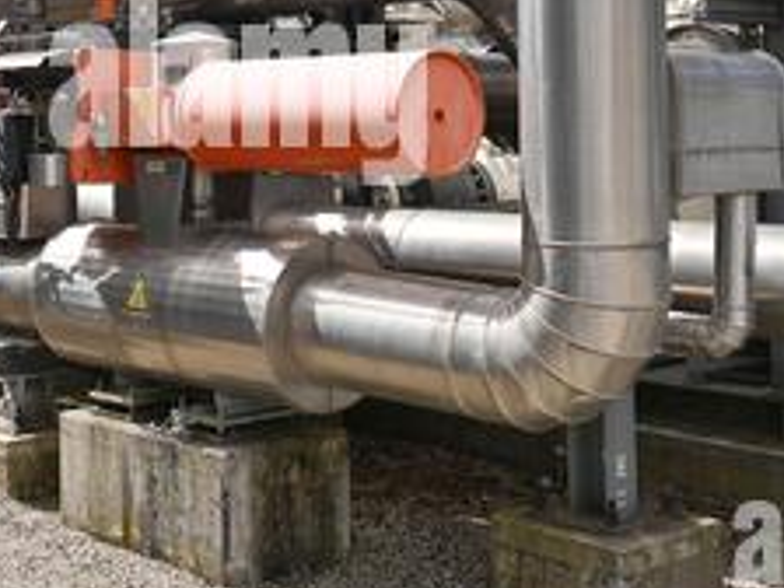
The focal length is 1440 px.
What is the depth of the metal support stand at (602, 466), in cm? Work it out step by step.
Opposite edges: (610, 402), (613, 524)
True span: about 34.3 cm
Span in pixels = sqrt((613 - 610)^2 + (524 - 402)^2) = 122 px
Distance from the camera = focal length * true span / span in pixels = 1440 * 34.3 / 122 = 404.9 cm
